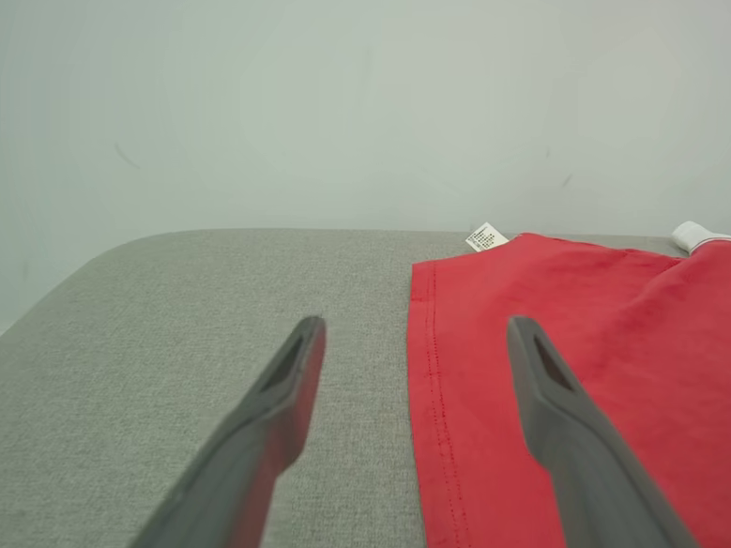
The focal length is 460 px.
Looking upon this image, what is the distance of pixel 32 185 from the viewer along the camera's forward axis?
63.6 cm

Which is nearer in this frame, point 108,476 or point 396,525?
point 396,525

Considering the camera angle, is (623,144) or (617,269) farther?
(623,144)

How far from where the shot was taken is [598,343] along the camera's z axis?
25.0 cm

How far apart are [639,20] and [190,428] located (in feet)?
1.965

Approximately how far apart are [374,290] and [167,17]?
1.375 ft

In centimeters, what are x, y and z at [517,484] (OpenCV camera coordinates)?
(6.6, 9.3, 19.4)

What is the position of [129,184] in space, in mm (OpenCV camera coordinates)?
(-309, -117, 626)

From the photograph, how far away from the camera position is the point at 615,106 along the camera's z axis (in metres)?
0.536

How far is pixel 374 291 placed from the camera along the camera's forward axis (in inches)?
13.09

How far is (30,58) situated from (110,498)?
0.569m

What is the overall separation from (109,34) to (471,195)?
1.529 feet

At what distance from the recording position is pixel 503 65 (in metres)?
0.524

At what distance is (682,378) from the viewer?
235 mm

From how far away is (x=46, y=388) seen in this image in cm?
27.4

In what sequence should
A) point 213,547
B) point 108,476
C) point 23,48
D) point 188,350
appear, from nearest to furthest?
point 213,547 < point 108,476 < point 188,350 < point 23,48

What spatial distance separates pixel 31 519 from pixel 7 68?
575mm

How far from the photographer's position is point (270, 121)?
0.574 meters

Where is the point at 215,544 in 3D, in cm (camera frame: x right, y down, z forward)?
(-2.0, 3.6, 6.2)

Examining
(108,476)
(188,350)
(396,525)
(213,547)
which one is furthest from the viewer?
(188,350)

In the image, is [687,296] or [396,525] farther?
[687,296]

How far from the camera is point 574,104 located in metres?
0.539

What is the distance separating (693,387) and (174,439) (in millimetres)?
272
